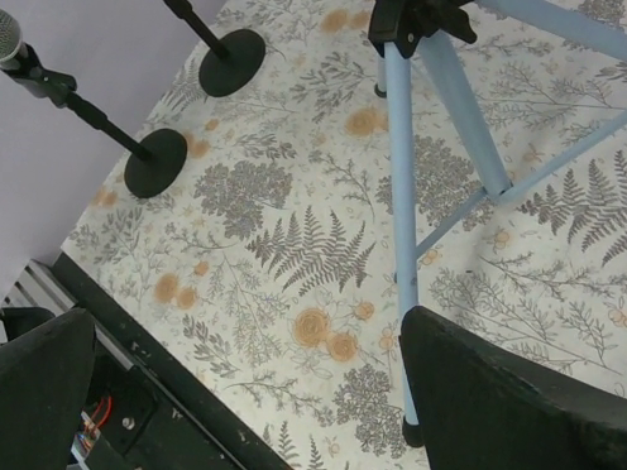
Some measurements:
I need to know which is nearer the camera, the surface at <544, 439> or the surface at <520, 121>. The surface at <544, 439>
How far off is the surface at <333, 350> from the surface at <286, 67>? No need to be exact. Don't use digits. Forty centimetres
Tell me how far into the scene the surface at <618, 430> sits, measured from the camera. No need to be exact. Don't use digits. Seven centimetres
What's the distance to the surface at <333, 350> from the camera position? No need to be exact. Don't use digits. Fifty-two centimetres
